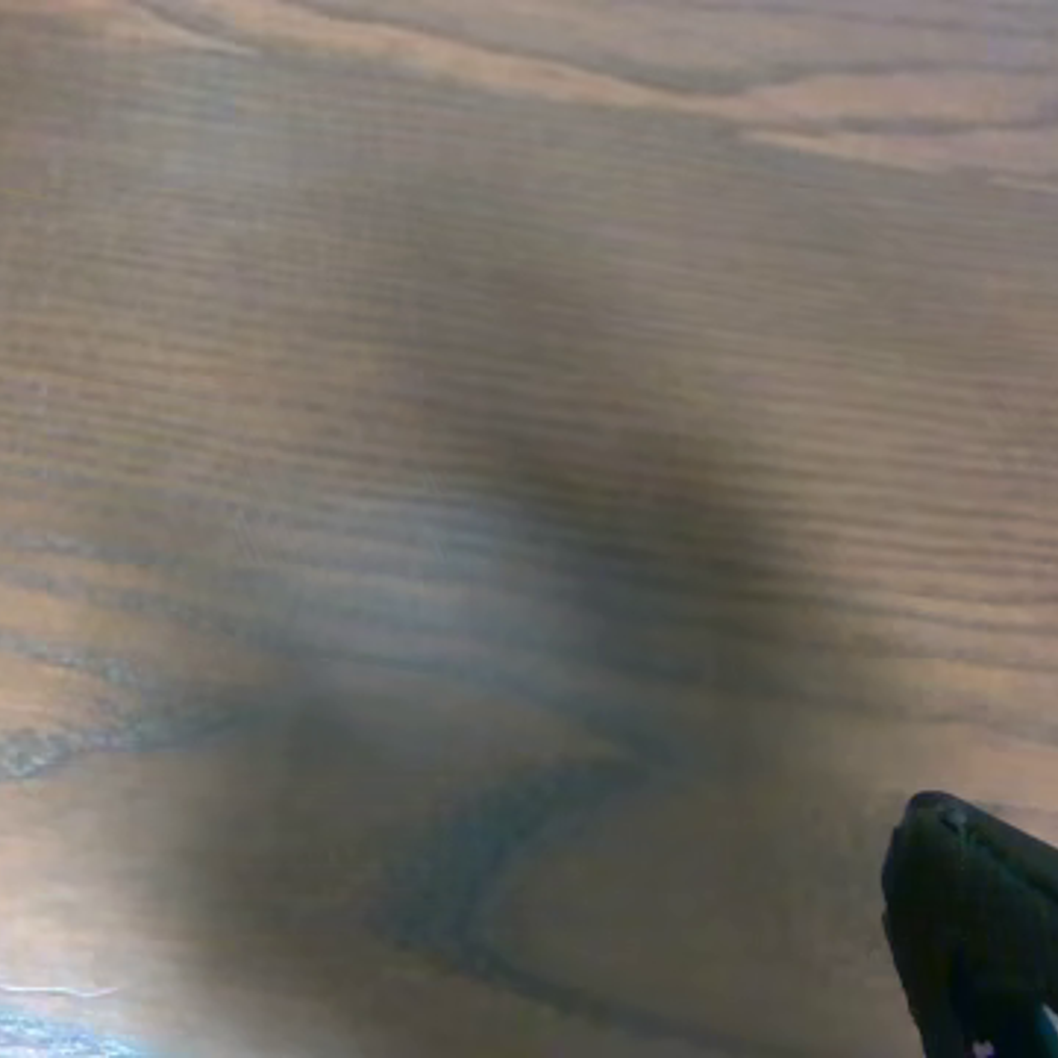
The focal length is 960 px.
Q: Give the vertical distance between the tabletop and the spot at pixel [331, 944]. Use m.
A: 0.000m
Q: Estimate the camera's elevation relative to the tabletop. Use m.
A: 0.193m
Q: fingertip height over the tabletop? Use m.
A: 0.093m
